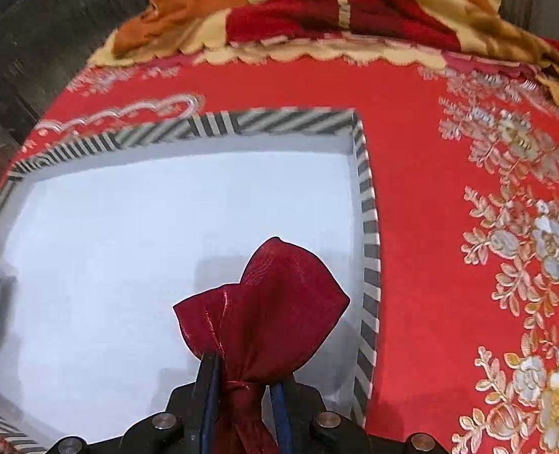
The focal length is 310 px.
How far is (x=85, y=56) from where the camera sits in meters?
0.639

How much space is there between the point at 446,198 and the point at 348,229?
77 millimetres

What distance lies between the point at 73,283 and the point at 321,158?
0.196 m

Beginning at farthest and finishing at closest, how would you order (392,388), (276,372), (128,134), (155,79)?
(155,79)
(128,134)
(392,388)
(276,372)

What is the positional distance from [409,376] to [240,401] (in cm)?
9.1

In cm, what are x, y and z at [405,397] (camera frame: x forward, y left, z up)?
(13.0, -6.7, -8.2)

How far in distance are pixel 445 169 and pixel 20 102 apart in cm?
123.1

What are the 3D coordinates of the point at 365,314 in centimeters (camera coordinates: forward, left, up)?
(12.8, -3.8, -3.7)

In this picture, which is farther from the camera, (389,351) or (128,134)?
(128,134)

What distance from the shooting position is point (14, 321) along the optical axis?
0.574 ft

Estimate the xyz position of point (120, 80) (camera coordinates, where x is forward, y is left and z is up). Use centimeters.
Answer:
(34.6, 20.1, 20.8)

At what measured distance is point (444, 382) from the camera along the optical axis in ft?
0.428

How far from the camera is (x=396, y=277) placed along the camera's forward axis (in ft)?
0.539

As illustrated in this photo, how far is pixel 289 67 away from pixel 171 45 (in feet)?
0.581

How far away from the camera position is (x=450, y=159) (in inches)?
8.05

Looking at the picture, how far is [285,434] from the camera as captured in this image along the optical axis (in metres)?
0.069

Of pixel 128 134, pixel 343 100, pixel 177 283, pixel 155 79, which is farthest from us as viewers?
pixel 155 79

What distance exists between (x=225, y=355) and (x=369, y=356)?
0.056 meters

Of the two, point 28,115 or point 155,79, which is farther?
point 28,115

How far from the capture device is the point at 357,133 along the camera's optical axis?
0.583 feet

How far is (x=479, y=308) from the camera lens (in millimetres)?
148

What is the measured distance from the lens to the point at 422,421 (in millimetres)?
122

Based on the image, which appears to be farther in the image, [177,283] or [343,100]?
[343,100]
